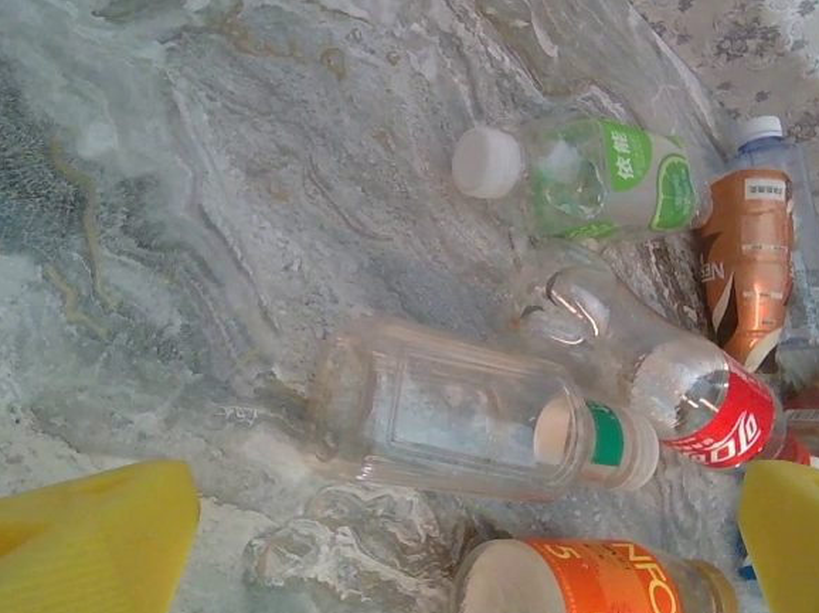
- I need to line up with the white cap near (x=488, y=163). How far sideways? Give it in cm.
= right by 1.0
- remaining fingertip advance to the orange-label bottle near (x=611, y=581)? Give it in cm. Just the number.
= 8.1
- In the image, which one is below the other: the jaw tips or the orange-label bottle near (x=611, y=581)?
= The orange-label bottle near (x=611, y=581)
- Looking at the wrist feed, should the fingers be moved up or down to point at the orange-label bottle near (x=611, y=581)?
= down
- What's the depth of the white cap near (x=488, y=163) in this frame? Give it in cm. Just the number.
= 25.0
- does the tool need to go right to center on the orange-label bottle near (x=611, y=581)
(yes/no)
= Yes
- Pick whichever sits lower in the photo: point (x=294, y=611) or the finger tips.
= Point (x=294, y=611)
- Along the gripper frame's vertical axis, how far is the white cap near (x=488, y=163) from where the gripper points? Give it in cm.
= up by 1.3
